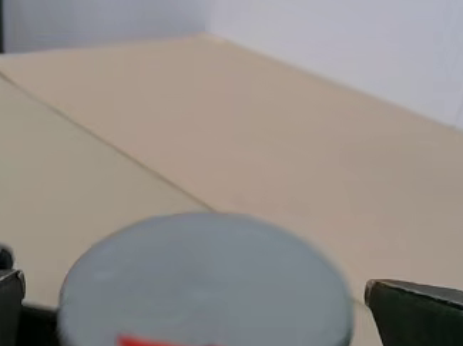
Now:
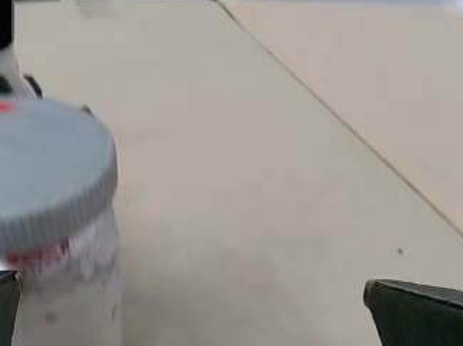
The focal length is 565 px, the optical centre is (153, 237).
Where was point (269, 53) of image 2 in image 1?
[62, 116]
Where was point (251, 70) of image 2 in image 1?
[50, 141]
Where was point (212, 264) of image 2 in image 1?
out of view
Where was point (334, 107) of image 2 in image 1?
[148, 166]
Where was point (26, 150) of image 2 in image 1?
out of view
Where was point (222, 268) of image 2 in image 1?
out of view
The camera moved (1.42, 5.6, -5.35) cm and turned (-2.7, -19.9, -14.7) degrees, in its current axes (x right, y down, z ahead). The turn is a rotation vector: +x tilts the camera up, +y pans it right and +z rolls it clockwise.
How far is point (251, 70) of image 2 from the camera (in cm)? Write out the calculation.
In image 1: (50, 141)
Lens distortion: small
Corrected for the turn = (50, 141) rotated by (2.7, 19.9, 14.7) degrees = (278, 115)
Shift in y = 115 - 70 = 45 px
Pixels from centre = 115 - 237 = -122 px
Depth = (focal length * move down - pixels from centre * move ahead) / shift = (565 * 5.6 - (-122) * (-5.35)) / 45 = (3164 - 652.7) / 45 = 2511.3 / 45 = 55.8 cm
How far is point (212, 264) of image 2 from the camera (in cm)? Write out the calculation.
In image 1: out of view, so can't triangulate
Depth ~ 31.6 cm
